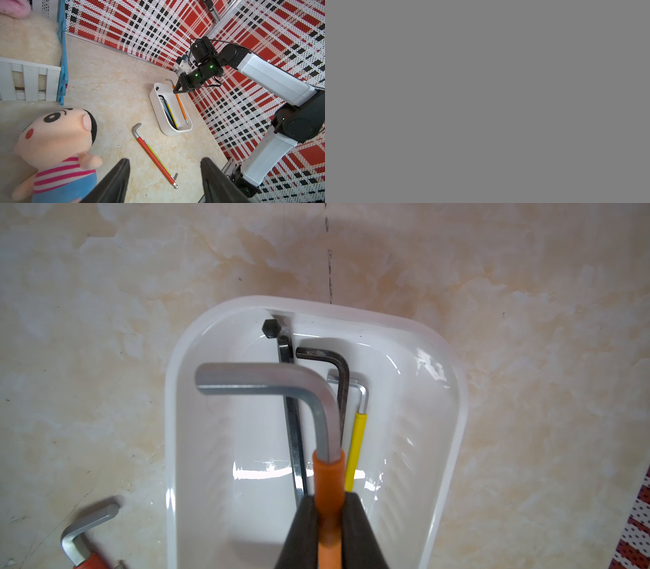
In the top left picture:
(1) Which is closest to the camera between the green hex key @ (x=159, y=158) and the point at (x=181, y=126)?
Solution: green hex key @ (x=159, y=158)
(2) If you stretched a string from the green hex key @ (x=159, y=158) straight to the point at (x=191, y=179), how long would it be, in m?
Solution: 0.152
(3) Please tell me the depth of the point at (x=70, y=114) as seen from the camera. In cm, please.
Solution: 19.7
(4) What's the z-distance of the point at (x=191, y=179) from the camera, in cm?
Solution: 42.3
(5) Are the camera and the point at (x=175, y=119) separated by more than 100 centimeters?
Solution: nope
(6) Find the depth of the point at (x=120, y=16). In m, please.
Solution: 0.531
